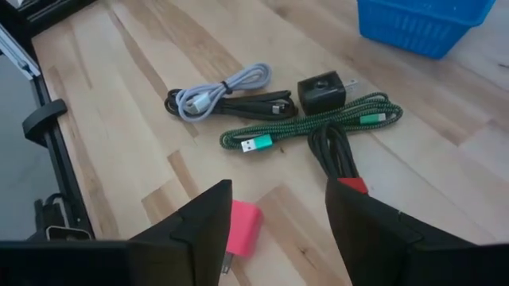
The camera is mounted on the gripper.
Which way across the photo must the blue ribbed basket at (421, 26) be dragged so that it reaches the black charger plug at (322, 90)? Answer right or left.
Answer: Left
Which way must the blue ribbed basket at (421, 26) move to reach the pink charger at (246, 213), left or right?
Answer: Left
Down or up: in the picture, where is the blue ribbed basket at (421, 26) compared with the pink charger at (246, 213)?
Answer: Up
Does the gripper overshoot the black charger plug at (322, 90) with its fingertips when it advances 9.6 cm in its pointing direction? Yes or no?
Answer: No
